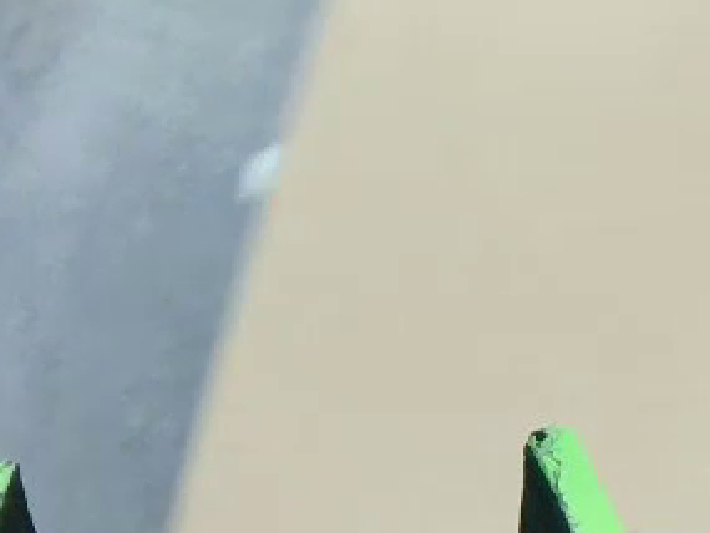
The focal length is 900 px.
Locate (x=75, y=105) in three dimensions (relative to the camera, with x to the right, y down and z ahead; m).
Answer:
(-0.470, -0.271, 1.451)

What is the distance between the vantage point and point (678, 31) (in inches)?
20.37

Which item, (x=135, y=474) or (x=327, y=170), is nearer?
(x=327, y=170)

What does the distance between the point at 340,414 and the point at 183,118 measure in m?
1.119

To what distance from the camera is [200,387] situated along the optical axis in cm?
133.1

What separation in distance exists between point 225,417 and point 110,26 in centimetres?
124.9

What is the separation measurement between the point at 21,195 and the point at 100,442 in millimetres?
426

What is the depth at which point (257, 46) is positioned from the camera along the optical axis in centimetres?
151.6

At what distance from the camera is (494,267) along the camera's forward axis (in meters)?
0.460

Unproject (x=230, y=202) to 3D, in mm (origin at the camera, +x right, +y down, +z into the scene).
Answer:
(-199, -102, 1424)

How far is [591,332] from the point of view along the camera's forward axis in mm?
456

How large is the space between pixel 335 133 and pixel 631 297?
181 mm

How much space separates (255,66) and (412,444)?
1.176 m

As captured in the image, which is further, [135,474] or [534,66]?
[135,474]

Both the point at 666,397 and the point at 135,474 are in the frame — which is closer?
the point at 666,397

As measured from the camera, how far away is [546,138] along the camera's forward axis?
0.485 metres

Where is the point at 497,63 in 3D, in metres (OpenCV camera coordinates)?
(0.081, -0.115, 0.495)

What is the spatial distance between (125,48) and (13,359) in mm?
566

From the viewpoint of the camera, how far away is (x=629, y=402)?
1.470ft

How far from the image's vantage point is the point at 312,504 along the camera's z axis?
16.15 inches

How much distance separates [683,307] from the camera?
467 mm
